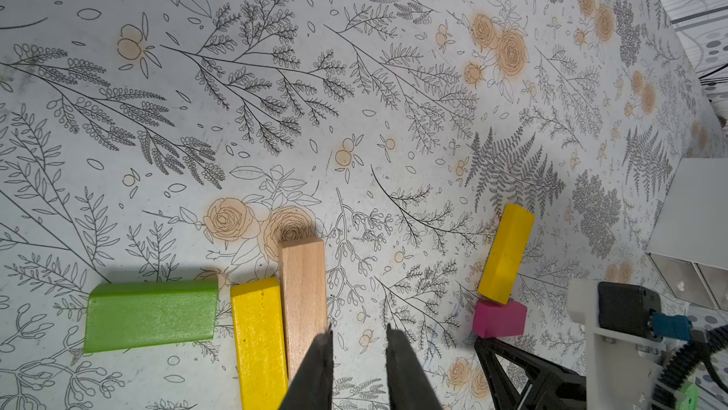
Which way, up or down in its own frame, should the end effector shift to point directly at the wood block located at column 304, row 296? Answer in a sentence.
To aim directly at the wood block located at column 304, row 296, the end effector must shift, in its own frame, down.
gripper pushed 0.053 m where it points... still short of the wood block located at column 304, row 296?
Yep.
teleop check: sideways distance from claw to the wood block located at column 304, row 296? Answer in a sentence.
Centering the tool tip on the wood block located at column 304, row 296 calls for a sideways translation of 3.4 cm to the left.
